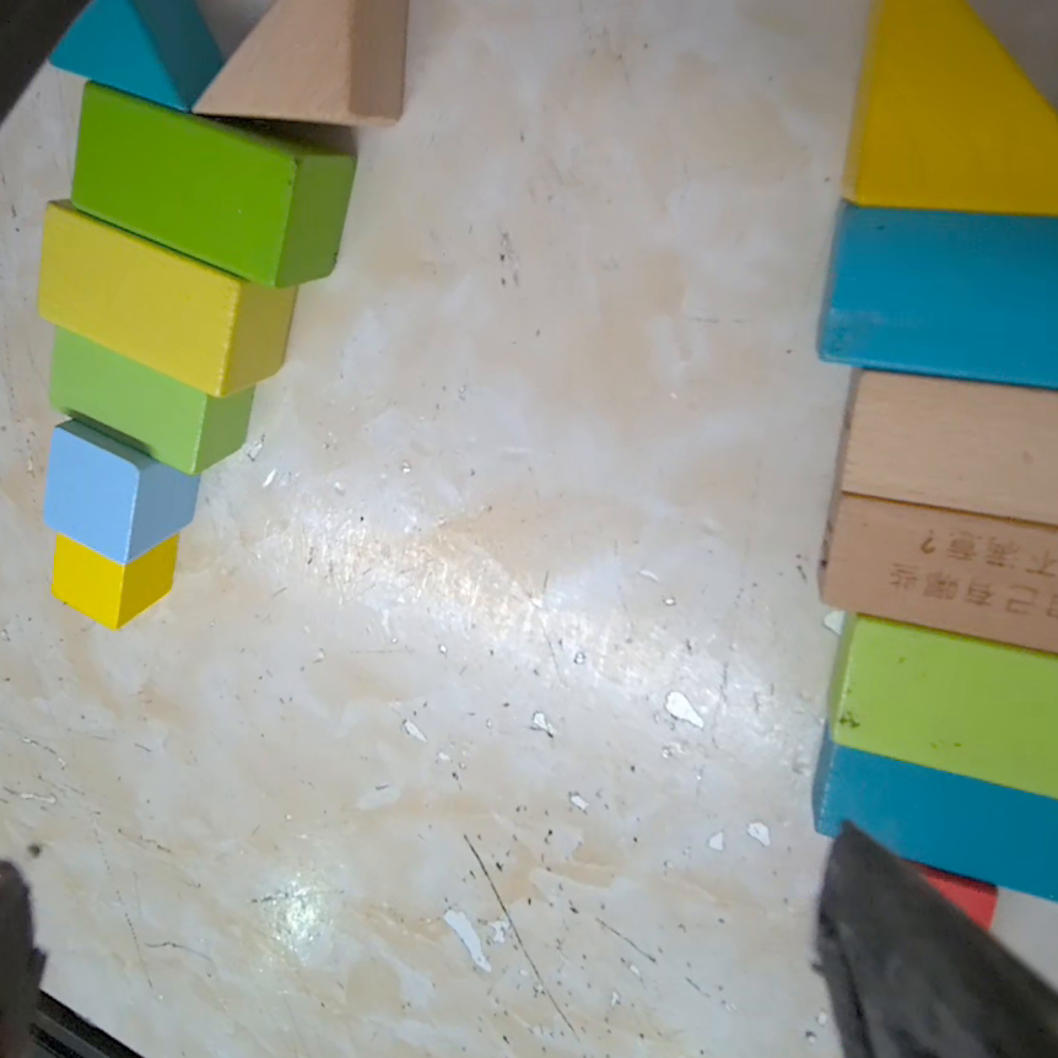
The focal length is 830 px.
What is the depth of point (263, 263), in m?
0.19
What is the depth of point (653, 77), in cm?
18.0
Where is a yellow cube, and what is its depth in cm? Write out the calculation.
Location: (166, 311)
Edge pixels: (42, 263), (283, 353)
Size in the image = √((283 - 42)² + (353 - 263)²) = 257 px
Actual size ≈ 6.5 cm
Depth = focal length × actual size / size in the image = 830 × 6.5 / 257 = 21.0 cm
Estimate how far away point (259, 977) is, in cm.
29.5
